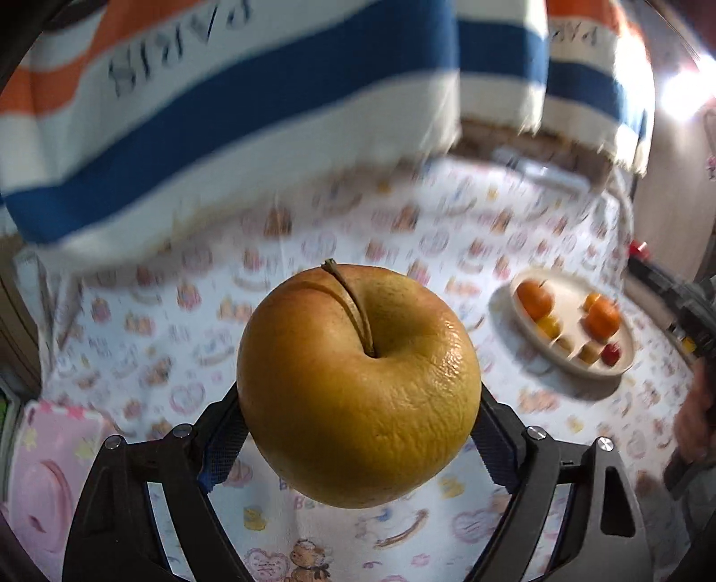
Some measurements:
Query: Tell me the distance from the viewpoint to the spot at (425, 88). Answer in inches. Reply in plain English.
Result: The z-distance from the camera to the spot at (425, 88) is 4.7 inches.
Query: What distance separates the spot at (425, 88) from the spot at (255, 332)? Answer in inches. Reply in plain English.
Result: Measured point to point, the spot at (425, 88) and the spot at (255, 332) are 6.0 inches apart.
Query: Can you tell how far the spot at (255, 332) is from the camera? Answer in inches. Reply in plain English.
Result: The range from the camera to the spot at (255, 332) is 3.0 inches.
